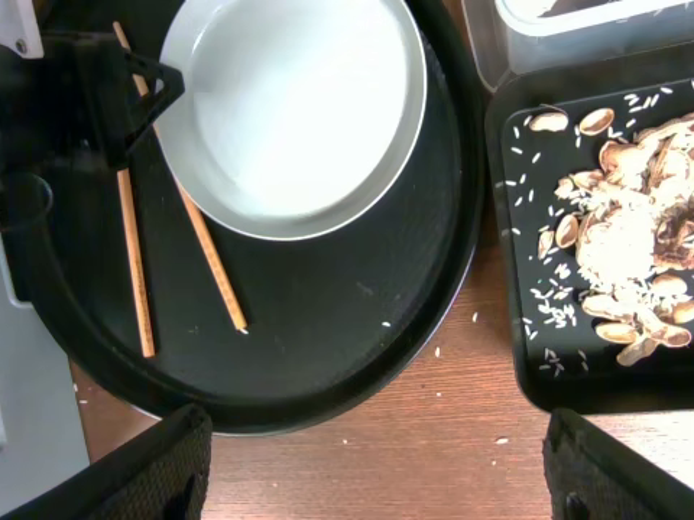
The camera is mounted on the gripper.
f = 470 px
Q1. How far ahead of your fingertips is the pale plate seen at (289,127), counting only the way the gripper faces?
A1. 10.1 inches

Q2. left/right distance from the fingertips to the round black tray seen at (278,377)
A2. Left: 2.8 inches

Q3. what sideways move puts the gripper in line with the pale plate seen at (289,127)?
A3. Left: 2.4 inches

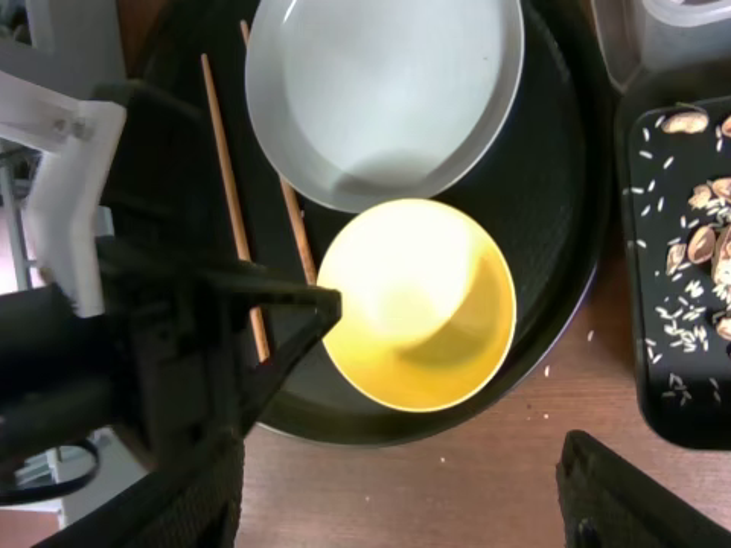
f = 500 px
Q4. How far ahead of your fingertips is the round black tray seen at (535,191), counting only the way the gripper faces?
A4. 8.6 inches

Q5. left/right distance from the fingertips to the bowl seen at (418,344)
A5. Right: 0.5 inches

Q6. what sideways move puts the gripper in line with the chopstick seen at (241,241)?
A6. Left: 4.7 inches

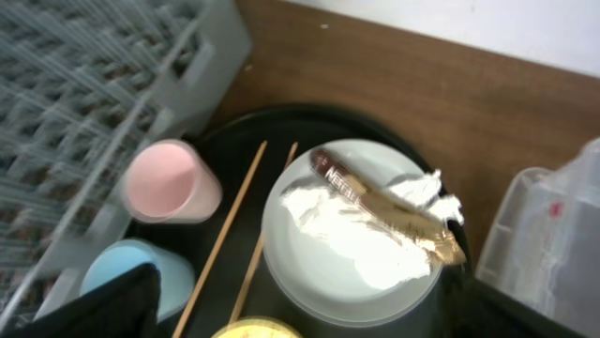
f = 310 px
Q7. How far ahead of your fingertips is the wooden chopstick seen at (255,163), counting only the way the gripper faces?
A7. 10.5 inches

Q8. left/right distance from the fingertips to the wooden chopstick seen at (255,163)
A8. Left: 2.1 inches

Q9. what sideways move puts the gripper in line with the round black tray seen at (309,125)?
A9. Right: 0.5 inches

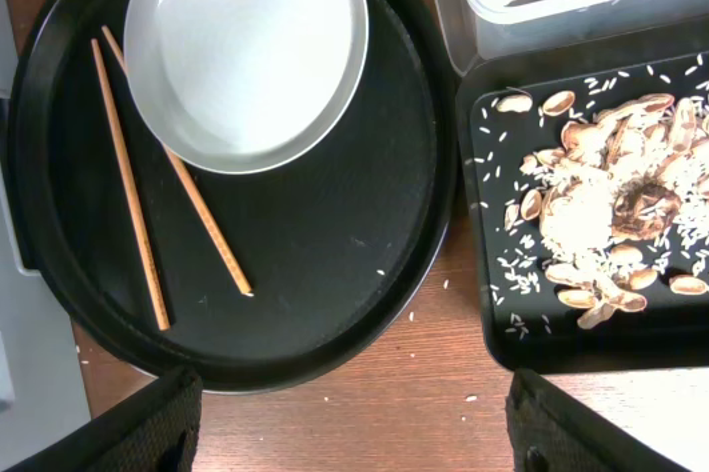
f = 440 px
Q10. How far ahead of your fingertips is the wooden chopstick seen at (143,240), counting only the way the gripper faces?
A10. 9.5 inches

Q11. left/right distance from the fingertips to the wooden chopstick seen at (143,240)
A11. Left: 6.7 inches

Q12. what sideways move puts the gripper in line with the bowl seen at (246,59)?
A12. Left: 3.2 inches

